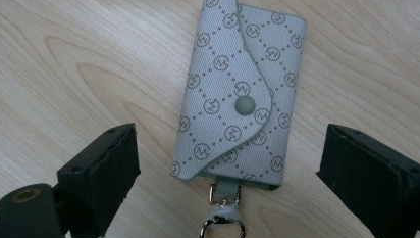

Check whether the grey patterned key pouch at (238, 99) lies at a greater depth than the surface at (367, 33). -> No
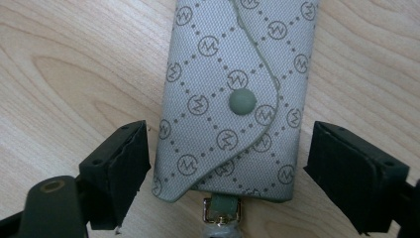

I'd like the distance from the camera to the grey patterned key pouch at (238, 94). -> Depth: 3.3 inches.
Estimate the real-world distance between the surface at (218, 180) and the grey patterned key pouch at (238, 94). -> Estimated: 1.5 inches.
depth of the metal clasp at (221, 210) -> I'd say 4.0 inches.
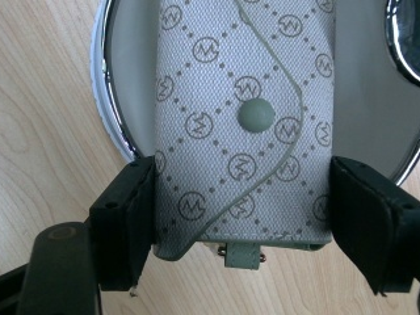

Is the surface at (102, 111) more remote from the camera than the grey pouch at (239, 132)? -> Yes
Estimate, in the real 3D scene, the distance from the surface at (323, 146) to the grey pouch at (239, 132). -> Looks like 1.0 inches.
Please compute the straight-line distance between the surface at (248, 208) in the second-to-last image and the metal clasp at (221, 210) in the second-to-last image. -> It comes to 0.7 inches.
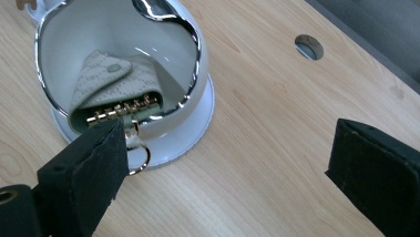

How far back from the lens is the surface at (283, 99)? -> The depth is 12.4 inches.
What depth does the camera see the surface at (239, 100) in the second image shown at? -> 3.3 inches, roughly.
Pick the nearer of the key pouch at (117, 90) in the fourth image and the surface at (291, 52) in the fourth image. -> The key pouch at (117, 90) in the fourth image is closer to the camera.
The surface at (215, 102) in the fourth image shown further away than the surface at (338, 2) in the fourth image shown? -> No
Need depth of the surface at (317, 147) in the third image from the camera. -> Its depth is about 3.4 inches.
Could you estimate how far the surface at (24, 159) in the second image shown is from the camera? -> Looks like 4.3 inches.
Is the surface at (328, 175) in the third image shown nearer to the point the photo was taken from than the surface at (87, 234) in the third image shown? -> No
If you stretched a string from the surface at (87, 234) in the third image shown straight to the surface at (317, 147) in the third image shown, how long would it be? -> Straight line: 2.7 inches.
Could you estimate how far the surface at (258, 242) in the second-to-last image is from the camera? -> Maybe 3.4 inches.
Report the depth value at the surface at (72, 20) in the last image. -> The camera is 7.9 inches from the surface at (72, 20) in the last image.
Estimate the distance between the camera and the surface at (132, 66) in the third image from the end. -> The depth is 4.4 inches.
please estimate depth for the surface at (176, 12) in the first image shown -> 5.8 inches, roughly.
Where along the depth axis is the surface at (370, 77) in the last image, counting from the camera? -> That's 14.7 inches.
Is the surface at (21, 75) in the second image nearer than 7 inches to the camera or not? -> Yes
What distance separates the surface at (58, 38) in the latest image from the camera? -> Roughly 7.6 inches from the viewpoint.
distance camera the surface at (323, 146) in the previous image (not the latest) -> The surface at (323, 146) in the previous image (not the latest) sits about 3.4 inches away.
